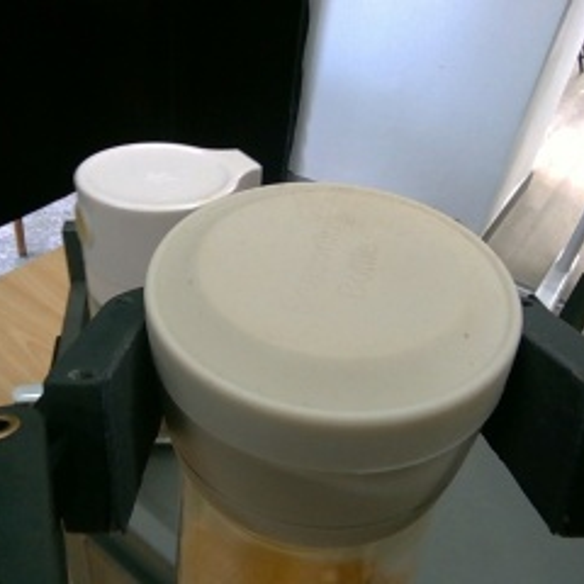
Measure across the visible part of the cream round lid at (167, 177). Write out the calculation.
Real size: about 5.6 cm
Opposite edges: (76, 177), (232, 177)
Size in the image = 232 - 76 = 156 px
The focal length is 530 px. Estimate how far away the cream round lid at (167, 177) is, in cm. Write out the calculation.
Depth = focal length * real size / size in the image = 530 * 5.6 / 156 = 19.0 cm
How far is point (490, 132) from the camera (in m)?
1.527
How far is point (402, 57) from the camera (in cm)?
155.0
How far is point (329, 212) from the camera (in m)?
0.078
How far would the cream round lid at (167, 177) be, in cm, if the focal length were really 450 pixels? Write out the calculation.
Depth = focal length * real size / size in the image = 450 * 5.6 / 156 = 16.2 cm
